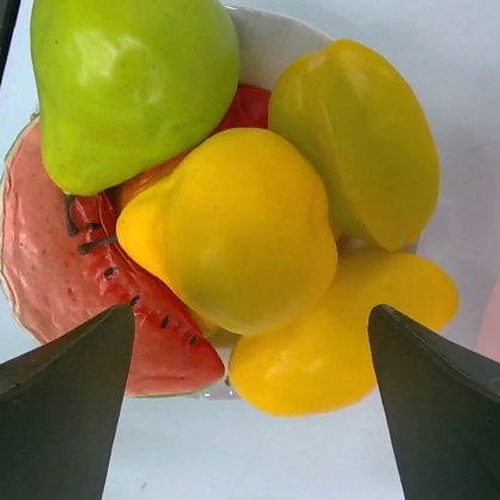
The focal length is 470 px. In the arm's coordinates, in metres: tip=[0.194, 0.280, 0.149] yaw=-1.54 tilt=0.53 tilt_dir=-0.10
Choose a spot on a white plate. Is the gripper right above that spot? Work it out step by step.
White plate: at (279, 26)
Going straight down, the gripper lands at: (247, 289)
Gap right in the picture ≈ 0.019 m
Gap up in the picture ≈ 0.092 m
Picture right, in the arm's axes = (cos(yaw), sin(yaw)) = (cos(-1.54), sin(-1.54)) = (0.031, -1.000)
Picture up, in the arm's axes = (-sin(yaw), cos(yaw)) = (1.000, 0.031)
Move = gap right * picture right + gap up * picture up = 0.019 * (0.031, -1.000) + 0.092 * (1.000, 0.031) = (0.093, -0.016) m
Target = tip + move = (0.194, 0.280) + (0.093, -0.016) = (0.287, 0.264) m
Length of the move = sqrt(0.093^2 + (-0.016)^2) = 0.094 m
Lined up (within 0.02 m)? 0.094 >= 0.02, so no
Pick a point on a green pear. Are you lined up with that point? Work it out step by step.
Green pear: at (130, 74)
Going straight down, the gripper lands at: (247, 289)
Gap right in the picture ≈ -0.036 m
Gap up in the picture ≈ 0.072 m
Picture right, in the arm's axes = (cos(yaw), sin(yaw)) = (cos(-1.54), sin(-1.54)) = (0.031, -1.000)
Picture up, in the arm's axes = (-sin(yaw), cos(yaw)) = (1.000, 0.031)
Move = gap right * picture right + gap up * picture up = -0.036 * (0.031, -1.000) + 0.072 * (1.000, 0.031) = (0.071, 0.038) m
Target = tip + move = (0.194, 0.280) + (0.071, 0.038) = (0.265, 0.318) m
Length of the move = sqrt(0.071^2 + 0.038^2) = 0.081 m
Lined up (within 0.02 m)? 0.081 >= 0.02, so no
